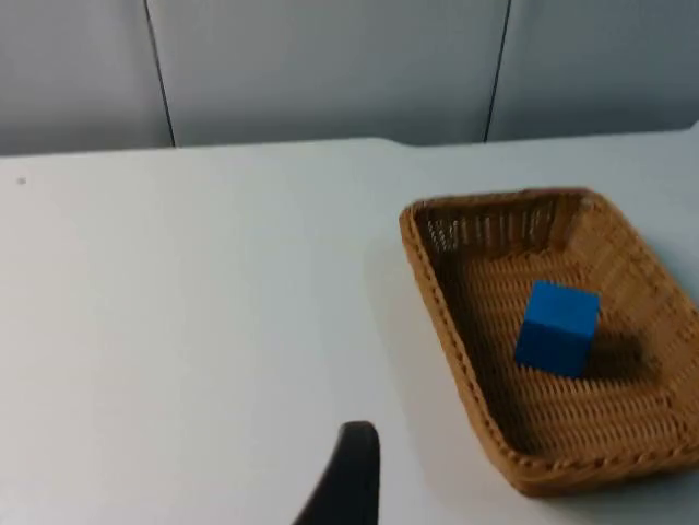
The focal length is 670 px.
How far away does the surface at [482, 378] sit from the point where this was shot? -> 537 mm
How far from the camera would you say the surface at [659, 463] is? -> 434 mm
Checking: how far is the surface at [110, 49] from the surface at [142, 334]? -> 395 mm
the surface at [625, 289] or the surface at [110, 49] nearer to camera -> The surface at [625, 289]
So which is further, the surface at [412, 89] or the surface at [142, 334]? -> The surface at [412, 89]
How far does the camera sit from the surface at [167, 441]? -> 502 mm
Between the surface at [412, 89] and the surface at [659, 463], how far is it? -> 569 mm
